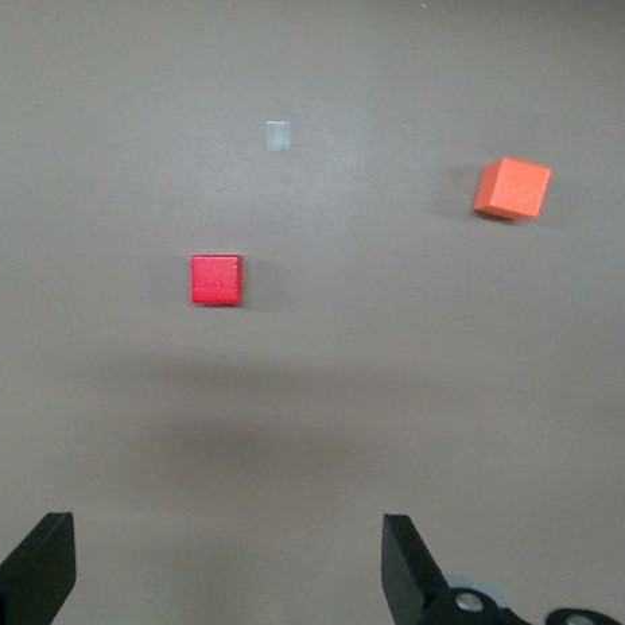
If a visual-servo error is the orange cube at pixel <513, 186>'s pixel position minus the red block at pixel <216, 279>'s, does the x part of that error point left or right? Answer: right
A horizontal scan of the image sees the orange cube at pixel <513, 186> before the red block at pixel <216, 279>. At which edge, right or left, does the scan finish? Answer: left
